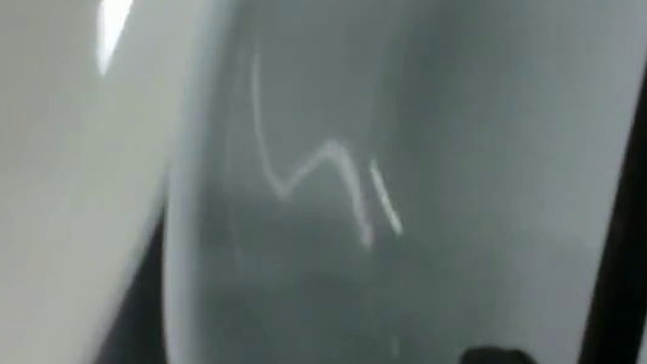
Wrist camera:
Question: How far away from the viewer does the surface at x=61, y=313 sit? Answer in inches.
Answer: Approx. 6.3 inches.

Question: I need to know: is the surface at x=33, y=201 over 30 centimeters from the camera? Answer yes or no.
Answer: No.

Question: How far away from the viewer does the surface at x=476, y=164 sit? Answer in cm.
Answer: Approx. 15.5 centimeters.

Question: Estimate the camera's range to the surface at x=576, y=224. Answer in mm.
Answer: Approx. 157 millimeters.

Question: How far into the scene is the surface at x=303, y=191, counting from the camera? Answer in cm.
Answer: Approx. 14.9 centimeters.

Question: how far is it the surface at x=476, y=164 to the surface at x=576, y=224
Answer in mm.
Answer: Approx. 17 millimeters.

